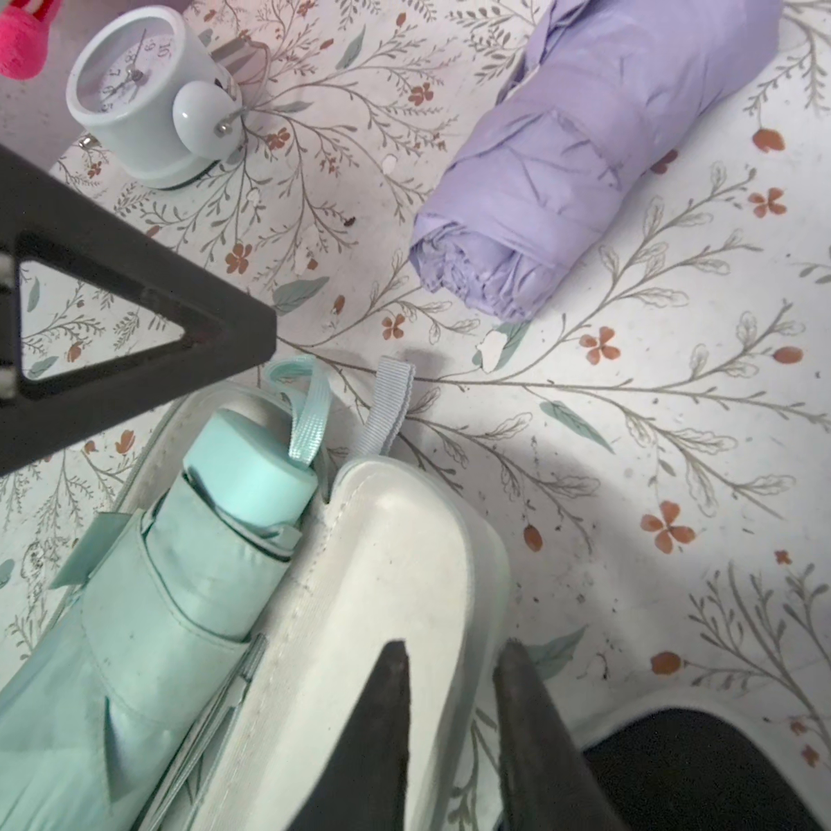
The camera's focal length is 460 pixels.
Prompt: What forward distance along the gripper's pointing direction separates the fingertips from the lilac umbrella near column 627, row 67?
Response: approximately 12 centimeters

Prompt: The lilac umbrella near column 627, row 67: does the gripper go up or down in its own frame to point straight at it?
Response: up

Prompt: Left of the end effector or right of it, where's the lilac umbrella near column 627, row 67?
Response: right

